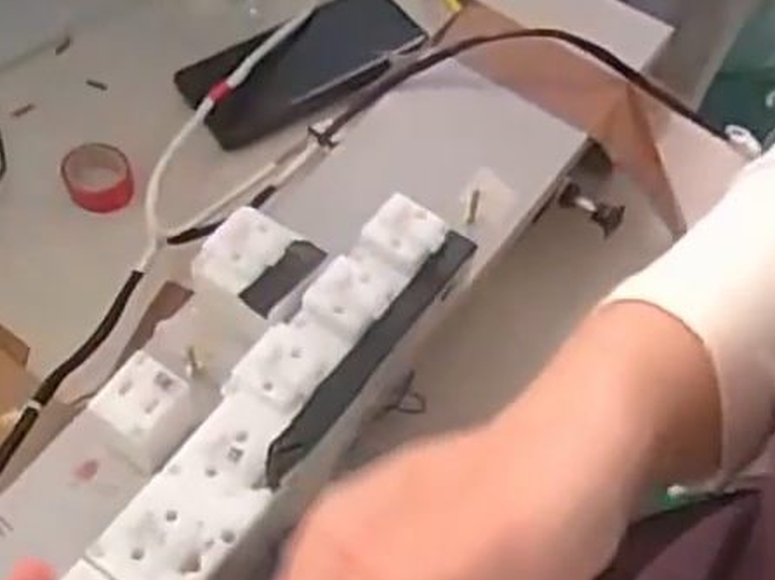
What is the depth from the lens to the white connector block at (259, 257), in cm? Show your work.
Opposite edges: (207, 237), (299, 292)
Actual span across the view ≈ 5.1 cm
Span in pixels = √((299 - 207)² + (292 - 237)²) = 107 px
Focal length ≈ 990 px
Distance = focal length × actual span / span in pixels = 990 × 5.1 / 107 = 47.2 cm
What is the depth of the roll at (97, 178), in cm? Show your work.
Opposite edges: (61, 178), (134, 178)
Actual span across the view ≈ 4.6 cm
Span in pixels = 134 - 61 = 73 px
Distance = focal length × actual span / span in pixels = 990 × 4.6 / 73 = 62.4 cm
